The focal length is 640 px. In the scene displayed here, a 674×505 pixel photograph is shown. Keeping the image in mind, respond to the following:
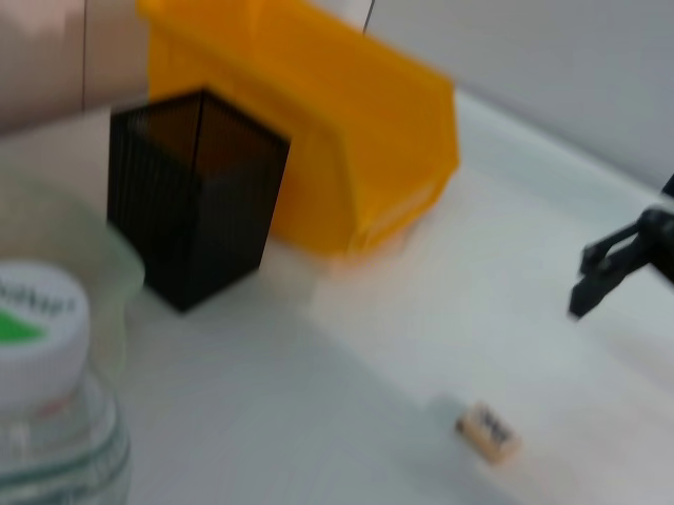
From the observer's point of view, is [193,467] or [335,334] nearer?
[193,467]

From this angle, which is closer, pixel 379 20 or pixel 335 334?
pixel 335 334

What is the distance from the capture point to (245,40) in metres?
0.52

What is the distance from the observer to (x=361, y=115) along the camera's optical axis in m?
0.50

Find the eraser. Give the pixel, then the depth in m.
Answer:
(487, 435), 0.354 m

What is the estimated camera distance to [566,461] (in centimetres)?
36.9

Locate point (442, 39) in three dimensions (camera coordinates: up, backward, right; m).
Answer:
(0.250, -0.746, 0.131)

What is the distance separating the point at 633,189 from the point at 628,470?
338 millimetres

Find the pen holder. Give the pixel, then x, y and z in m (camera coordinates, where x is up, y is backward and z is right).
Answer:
(200, 195), at (0.031, -0.332, -0.067)

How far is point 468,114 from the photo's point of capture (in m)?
0.66

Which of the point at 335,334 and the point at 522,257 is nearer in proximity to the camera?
the point at 335,334

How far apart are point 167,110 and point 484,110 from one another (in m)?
0.41

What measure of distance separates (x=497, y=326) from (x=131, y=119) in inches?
10.56

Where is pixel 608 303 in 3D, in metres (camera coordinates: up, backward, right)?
(-0.036, -0.487, 0.210)

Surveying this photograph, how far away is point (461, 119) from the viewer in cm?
64.4

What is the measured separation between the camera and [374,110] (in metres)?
0.50

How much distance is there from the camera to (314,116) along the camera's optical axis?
14.84 inches

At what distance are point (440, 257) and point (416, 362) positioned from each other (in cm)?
10.9

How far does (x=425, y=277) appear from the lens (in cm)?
45.5
